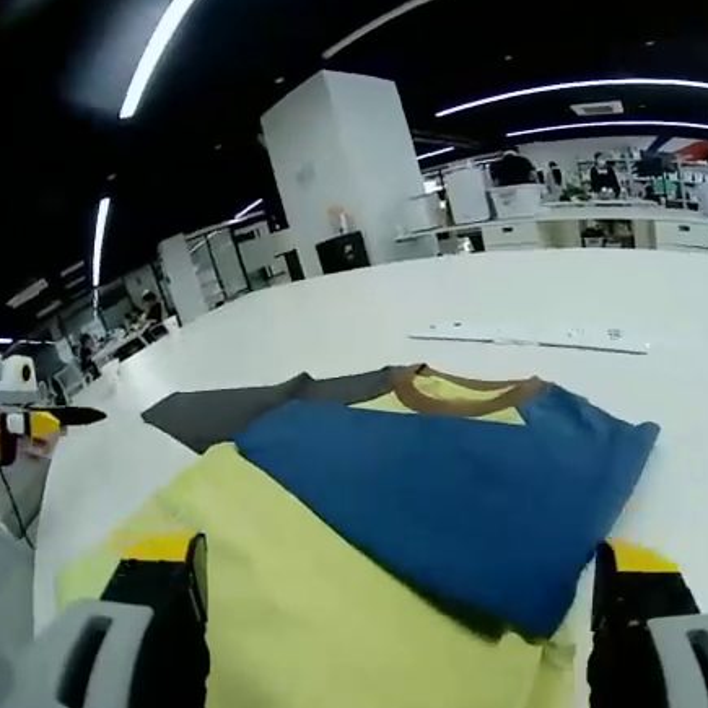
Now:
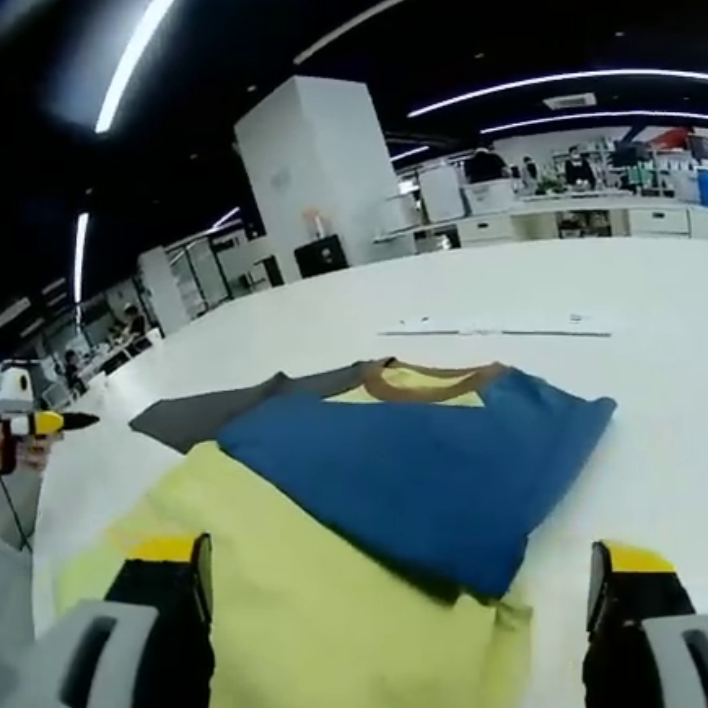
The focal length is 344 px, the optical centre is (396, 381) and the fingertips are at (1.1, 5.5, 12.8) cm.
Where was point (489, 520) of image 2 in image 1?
[533, 550]
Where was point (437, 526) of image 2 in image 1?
[476, 554]
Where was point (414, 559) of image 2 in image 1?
[453, 589]
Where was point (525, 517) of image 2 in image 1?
[571, 549]
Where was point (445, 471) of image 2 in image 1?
[484, 493]
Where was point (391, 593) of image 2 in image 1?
[425, 623]
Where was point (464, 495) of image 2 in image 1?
[506, 522]
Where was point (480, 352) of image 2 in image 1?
[514, 363]
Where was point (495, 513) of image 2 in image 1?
[539, 543]
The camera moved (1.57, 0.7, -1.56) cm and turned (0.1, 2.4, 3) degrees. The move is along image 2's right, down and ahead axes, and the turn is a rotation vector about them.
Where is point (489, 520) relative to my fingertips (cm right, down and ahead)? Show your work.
Match in image 1: (533, 550)
Lens distortion: too large to triangulate
Depth by eye ~ 15.2 cm
Right of the camera ~ 4.5 cm
Down from the camera ~ 6.7 cm
From the fingertips = (right, down, depth) - fingertips = (4.5, 6.7, 15.2) - (1.1, 5.5, 12.8) = (3.4, 1.2, 2.4) cm
Is that point where the fingertips would close? no
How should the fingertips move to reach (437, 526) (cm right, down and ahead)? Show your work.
Match in image 1: (476, 554)
Lens distortion: too large to triangulate
Depth by eye ~ 16.0 cm
Right of the camera ~ 2.0 cm
Down from the camera ~ 7.2 cm
From the fingertips = (right, down, depth) - fingertips = (2.0, 7.2, 16.0) - (1.1, 5.5, 12.8) = (0.9, 1.7, 3.2) cm
Is that point where the fingertips would close? no
